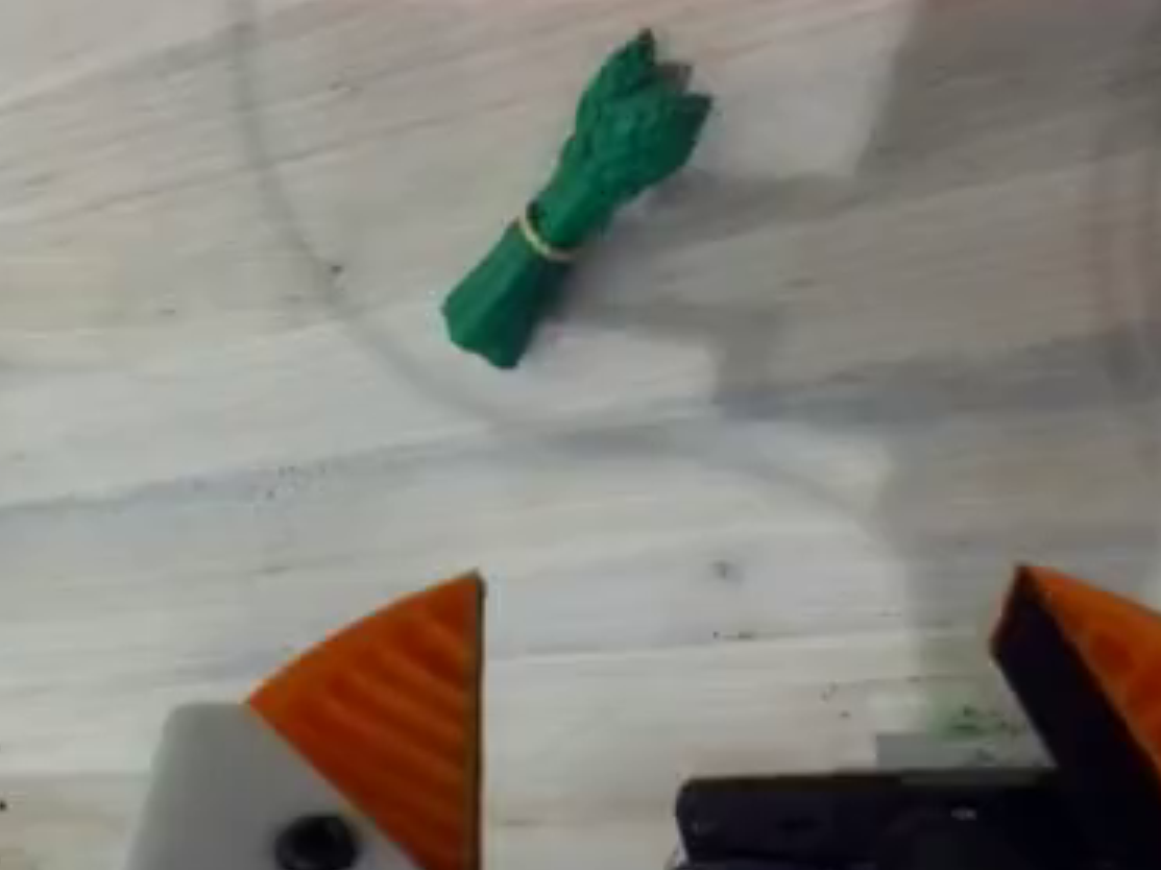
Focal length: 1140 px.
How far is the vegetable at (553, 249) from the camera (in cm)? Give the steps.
Physical size ~ 9.6 cm
Endpoints: (483, 356), (675, 63)
Size in the image = sqrt((675 - 483)**2 + (356 - 63)**2) = 350 px
Distance from the camera = focal length * physical size / size in the image = 1140 * 9.6 / 350 = 31.3 cm
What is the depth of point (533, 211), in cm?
32.4
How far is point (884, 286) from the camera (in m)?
0.32
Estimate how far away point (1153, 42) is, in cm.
27.5
